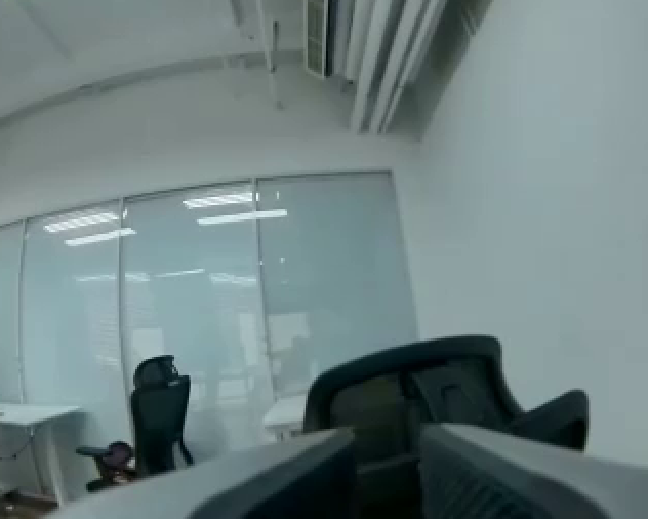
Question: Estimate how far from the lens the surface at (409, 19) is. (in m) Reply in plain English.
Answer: It's 1.40 m away.

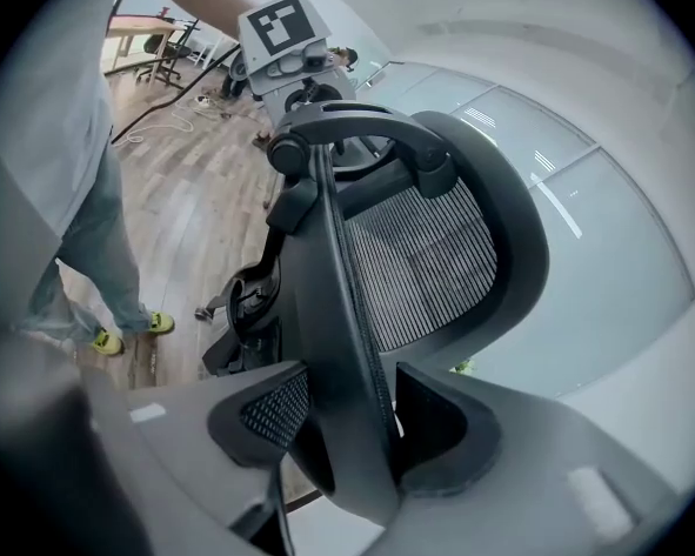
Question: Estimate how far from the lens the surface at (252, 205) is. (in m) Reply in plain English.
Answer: It's 1.29 m away.

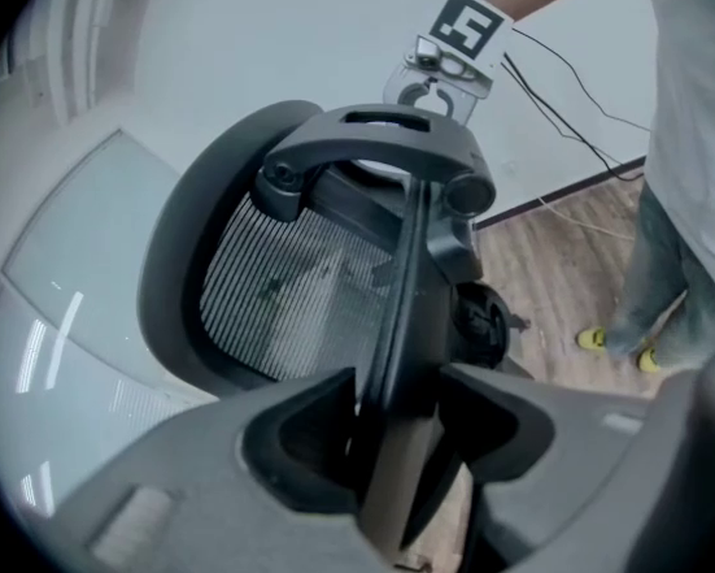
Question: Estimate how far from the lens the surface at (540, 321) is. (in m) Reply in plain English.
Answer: It's 0.66 m away.

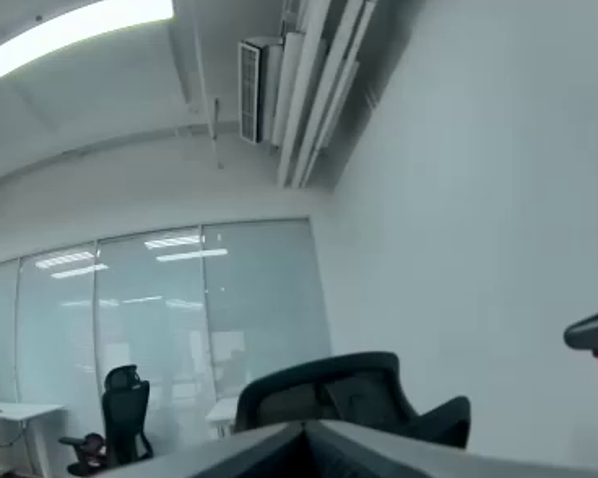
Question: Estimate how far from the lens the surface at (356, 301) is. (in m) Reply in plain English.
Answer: It's 2.09 m away.

